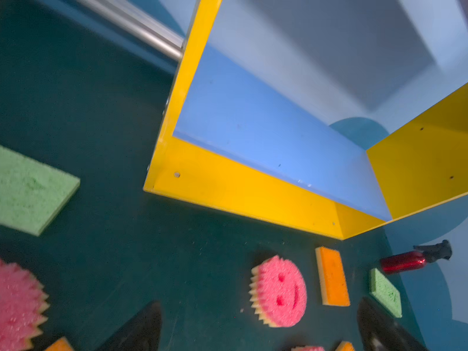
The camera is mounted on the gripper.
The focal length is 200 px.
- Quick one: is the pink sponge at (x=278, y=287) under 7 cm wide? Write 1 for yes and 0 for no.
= 0
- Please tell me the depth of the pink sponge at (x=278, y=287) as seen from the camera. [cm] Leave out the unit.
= 32
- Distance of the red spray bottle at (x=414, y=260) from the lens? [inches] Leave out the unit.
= 22
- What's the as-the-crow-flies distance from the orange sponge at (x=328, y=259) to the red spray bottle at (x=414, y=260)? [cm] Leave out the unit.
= 30
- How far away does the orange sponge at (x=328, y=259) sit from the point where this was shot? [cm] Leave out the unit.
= 46
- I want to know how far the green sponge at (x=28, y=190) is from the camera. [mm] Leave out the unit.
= 216
